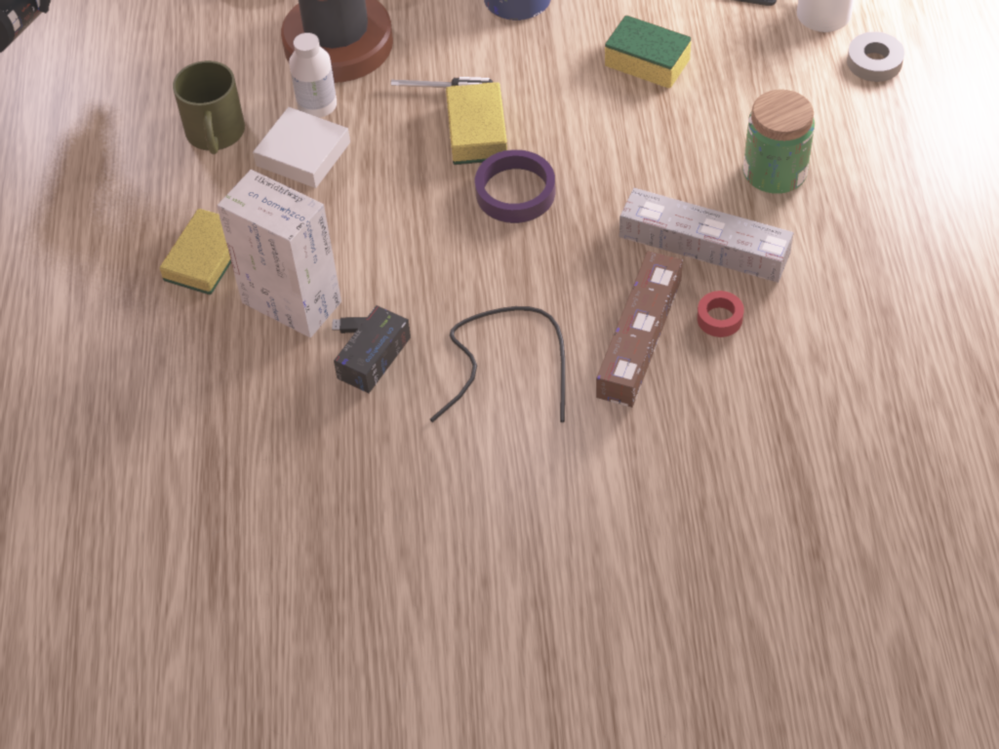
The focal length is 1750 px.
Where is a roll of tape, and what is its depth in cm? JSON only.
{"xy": [514, 163], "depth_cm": 210.6}
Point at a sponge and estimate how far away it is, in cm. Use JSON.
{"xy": [648, 51], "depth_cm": 216.7}
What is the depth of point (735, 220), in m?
2.00
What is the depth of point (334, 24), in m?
2.17
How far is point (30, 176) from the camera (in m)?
2.14
